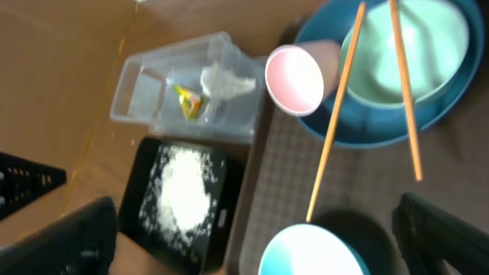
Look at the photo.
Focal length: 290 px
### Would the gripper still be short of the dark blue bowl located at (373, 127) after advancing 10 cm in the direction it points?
yep

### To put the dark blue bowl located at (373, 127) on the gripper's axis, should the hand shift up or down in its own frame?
down

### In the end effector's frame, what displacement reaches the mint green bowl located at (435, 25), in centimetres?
right by 18.5, then up by 3.0, then forward by 23.3

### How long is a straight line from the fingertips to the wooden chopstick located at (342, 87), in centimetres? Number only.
24.1

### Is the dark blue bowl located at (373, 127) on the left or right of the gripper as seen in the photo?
right

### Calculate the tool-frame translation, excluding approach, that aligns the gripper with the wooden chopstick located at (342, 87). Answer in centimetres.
right by 9.4, then down by 3.1

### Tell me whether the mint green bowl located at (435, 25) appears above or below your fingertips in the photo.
above

